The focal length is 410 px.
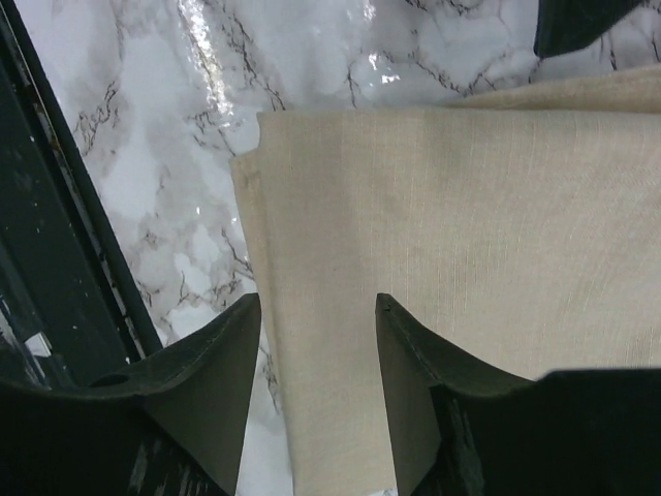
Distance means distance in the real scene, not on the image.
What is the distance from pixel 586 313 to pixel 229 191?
0.219 m

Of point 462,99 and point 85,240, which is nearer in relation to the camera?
point 462,99

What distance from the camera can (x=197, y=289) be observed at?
23.8cm

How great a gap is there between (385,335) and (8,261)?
232mm

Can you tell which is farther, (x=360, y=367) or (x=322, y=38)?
(x=360, y=367)

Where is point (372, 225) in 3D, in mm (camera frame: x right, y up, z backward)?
(21, 13, -219)

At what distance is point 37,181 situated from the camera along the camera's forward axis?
0.717 ft

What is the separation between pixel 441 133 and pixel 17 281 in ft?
0.828

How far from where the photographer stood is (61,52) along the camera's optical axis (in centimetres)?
19.8

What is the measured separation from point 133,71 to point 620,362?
32.4 cm

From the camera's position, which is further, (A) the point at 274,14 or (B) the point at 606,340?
(B) the point at 606,340

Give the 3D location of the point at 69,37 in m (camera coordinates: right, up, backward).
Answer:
(-0.129, 0.104, -0.196)

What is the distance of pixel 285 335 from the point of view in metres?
0.221

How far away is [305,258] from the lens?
0.718ft

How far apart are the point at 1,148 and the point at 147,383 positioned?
21.4 centimetres

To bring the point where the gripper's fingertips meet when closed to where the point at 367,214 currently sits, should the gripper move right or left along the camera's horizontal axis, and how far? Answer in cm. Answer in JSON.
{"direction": "right", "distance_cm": 2.4}

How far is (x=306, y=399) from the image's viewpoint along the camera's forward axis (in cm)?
23.7

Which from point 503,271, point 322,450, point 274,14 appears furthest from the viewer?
point 322,450

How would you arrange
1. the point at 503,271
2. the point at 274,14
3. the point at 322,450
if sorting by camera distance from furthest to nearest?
the point at 322,450 > the point at 503,271 > the point at 274,14

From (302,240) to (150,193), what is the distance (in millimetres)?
87

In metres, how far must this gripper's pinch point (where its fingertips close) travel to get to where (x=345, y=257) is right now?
0.078

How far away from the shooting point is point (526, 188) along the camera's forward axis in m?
0.195

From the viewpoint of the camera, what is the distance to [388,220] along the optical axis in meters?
0.217

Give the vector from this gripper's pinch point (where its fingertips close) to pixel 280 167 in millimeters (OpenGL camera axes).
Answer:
(-21, 62, -59)

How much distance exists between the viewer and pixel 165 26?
0.195m

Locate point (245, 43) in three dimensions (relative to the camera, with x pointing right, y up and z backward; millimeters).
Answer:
(-43, 101, -197)

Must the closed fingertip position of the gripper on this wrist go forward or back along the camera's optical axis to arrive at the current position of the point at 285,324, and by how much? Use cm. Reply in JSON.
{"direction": "forward", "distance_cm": 7.1}
